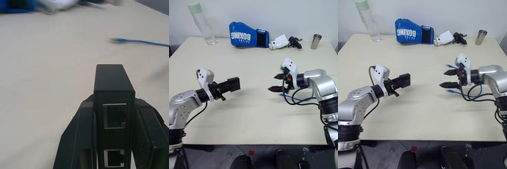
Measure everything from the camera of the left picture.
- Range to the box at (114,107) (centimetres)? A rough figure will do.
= 7
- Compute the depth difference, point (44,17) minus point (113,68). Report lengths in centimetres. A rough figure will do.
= 37
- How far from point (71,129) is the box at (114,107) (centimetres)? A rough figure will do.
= 2
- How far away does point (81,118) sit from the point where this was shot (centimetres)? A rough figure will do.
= 7
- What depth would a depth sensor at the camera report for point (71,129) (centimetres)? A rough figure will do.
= 6
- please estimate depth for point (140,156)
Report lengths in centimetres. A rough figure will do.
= 6
